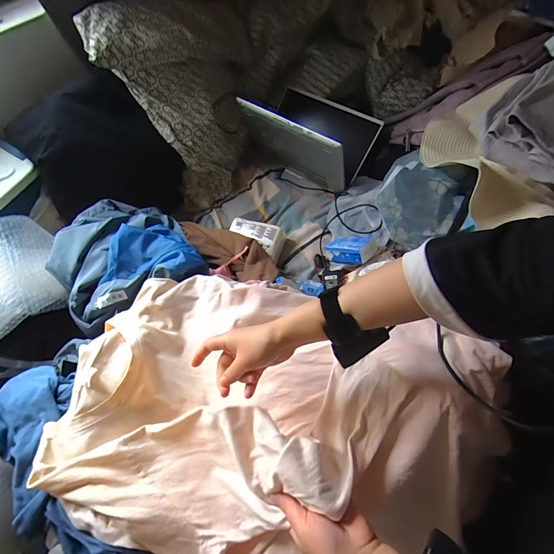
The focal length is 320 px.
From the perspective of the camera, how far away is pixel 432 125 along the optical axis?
0.573m

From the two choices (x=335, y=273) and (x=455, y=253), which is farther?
(x=335, y=273)

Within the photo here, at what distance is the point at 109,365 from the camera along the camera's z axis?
484 millimetres

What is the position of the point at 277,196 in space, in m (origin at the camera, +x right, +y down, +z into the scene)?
(0.002, -0.226, 0.891)

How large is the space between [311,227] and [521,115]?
490 mm

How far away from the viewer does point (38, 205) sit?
77.3 cm

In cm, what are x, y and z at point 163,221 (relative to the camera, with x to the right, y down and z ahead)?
(-26.5, -13.0, 74.5)

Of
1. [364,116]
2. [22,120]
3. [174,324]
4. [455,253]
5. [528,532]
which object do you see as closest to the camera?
[455,253]

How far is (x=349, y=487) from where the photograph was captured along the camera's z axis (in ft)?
1.127

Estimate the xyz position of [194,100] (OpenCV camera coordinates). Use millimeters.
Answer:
(-201, -430, 773)

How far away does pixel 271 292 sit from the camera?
54.0 centimetres

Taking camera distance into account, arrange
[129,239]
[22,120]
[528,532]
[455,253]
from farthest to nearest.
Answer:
[22,120]
[129,239]
[528,532]
[455,253]

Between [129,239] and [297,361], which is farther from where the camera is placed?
[129,239]

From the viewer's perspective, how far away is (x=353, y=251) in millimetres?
693

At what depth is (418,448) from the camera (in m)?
0.386

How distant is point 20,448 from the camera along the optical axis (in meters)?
0.441

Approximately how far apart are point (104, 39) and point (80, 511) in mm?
813

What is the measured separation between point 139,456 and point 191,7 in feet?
3.145

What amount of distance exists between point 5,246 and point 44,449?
0.410 meters

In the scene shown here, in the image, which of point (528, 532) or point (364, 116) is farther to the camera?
point (364, 116)

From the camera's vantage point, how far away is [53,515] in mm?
411

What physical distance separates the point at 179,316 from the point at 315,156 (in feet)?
1.705

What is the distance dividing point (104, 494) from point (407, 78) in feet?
3.680
